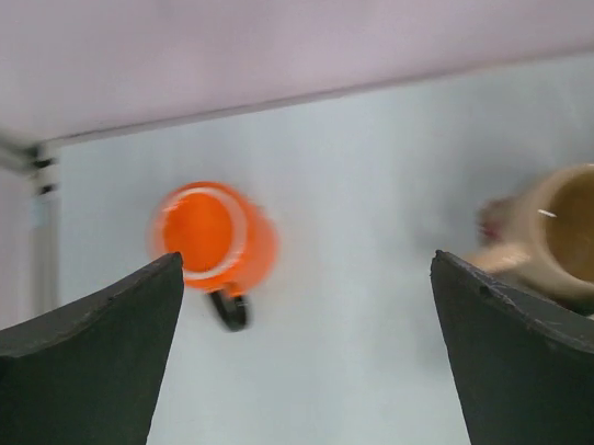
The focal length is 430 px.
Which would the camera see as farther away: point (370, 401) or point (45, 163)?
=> Point (45, 163), I'd say.
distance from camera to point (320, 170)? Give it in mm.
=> Point (320, 170) sits about 405 mm away.
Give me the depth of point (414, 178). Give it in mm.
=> About 391 mm.
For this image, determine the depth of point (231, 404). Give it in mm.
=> 381 mm from the camera.
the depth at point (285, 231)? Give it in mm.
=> Around 401 mm.
